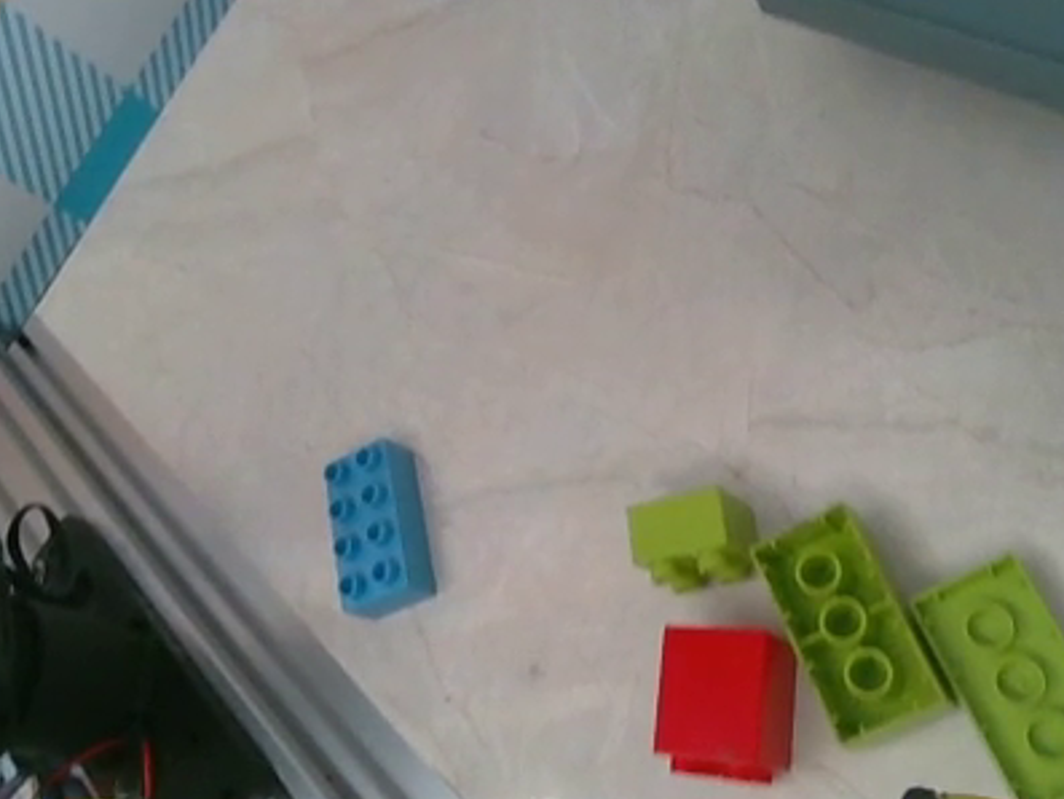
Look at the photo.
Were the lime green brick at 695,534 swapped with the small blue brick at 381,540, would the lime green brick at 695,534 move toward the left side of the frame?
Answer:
Yes
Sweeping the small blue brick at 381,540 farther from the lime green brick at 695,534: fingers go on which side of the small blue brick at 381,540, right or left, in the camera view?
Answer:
Right
